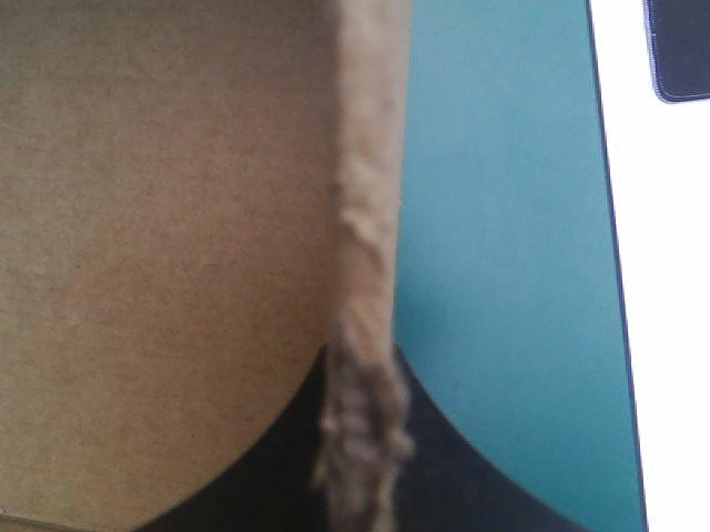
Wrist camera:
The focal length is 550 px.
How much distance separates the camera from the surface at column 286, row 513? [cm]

6.2

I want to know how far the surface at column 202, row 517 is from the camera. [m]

0.061

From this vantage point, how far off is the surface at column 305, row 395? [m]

0.094

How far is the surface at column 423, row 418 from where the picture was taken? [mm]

88

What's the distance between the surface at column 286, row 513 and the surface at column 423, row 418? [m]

0.032

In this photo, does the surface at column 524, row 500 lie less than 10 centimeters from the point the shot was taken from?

yes

